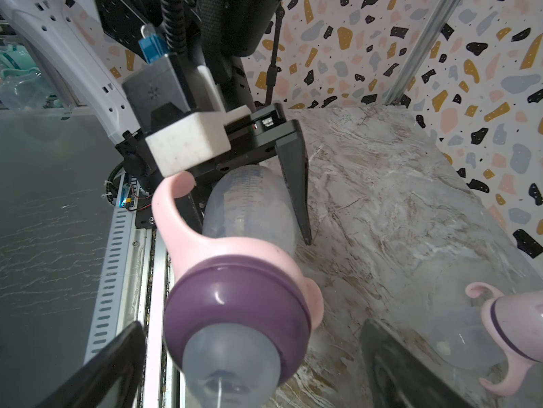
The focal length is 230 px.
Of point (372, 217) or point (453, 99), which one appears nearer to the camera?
point (372, 217)

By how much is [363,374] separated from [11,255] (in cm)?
62.7

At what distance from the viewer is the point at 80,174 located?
479mm

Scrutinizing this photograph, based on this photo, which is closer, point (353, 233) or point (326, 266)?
point (326, 266)

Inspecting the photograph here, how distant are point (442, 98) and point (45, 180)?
103.5 centimetres

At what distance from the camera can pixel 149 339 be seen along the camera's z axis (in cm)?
34.3

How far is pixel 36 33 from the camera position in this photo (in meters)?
0.26

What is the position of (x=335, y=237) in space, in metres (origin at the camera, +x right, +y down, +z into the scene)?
(0.131, 0.065, 0.488)

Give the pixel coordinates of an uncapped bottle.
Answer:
[250,212]

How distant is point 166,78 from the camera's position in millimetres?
92

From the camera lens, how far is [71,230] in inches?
16.19

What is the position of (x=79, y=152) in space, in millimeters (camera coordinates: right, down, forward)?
(-462, -114, 510)

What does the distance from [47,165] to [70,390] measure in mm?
634

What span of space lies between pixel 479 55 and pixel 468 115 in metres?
0.13

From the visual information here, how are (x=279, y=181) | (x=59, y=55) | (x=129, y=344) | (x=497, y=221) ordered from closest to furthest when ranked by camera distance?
(x=129, y=344) < (x=279, y=181) < (x=59, y=55) < (x=497, y=221)

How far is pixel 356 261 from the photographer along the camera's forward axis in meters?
0.47

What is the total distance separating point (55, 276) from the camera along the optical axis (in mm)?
365

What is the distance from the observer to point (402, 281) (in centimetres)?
45.7
